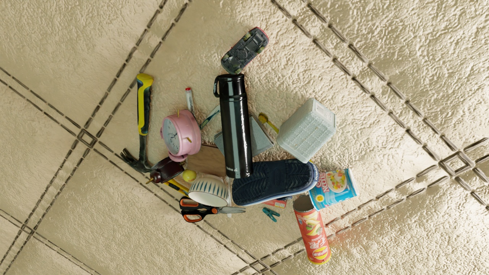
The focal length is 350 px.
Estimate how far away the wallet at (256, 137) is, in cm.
89.2
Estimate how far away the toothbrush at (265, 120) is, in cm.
87.5
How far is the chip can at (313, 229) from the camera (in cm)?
99.3
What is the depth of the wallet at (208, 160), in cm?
96.7
